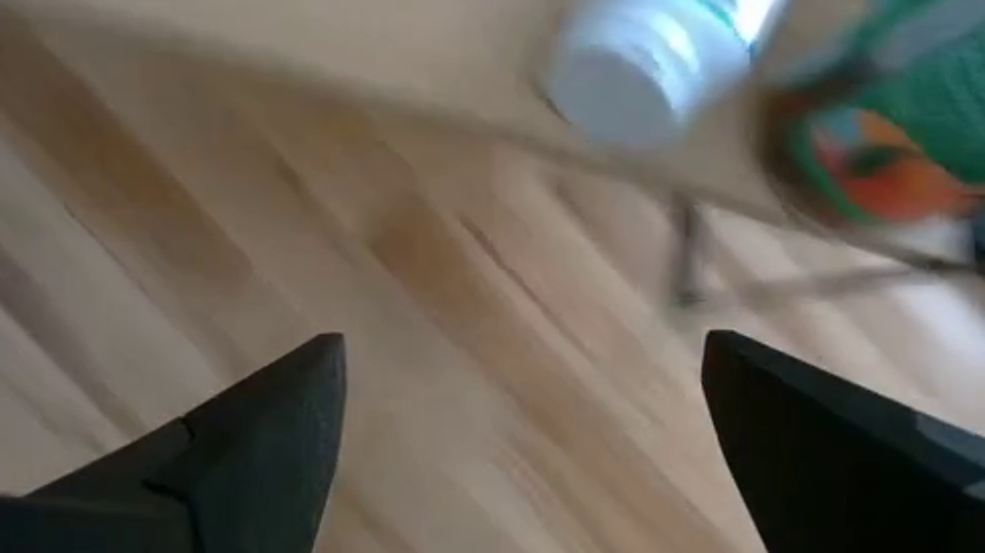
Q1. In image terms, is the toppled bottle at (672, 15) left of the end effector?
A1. no

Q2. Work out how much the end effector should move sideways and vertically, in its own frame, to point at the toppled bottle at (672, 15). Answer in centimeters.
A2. You'd move 3.9 centimeters right and 5.3 centimeters up.

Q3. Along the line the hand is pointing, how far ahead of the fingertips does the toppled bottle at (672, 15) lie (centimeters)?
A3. 7.9 centimeters or so.

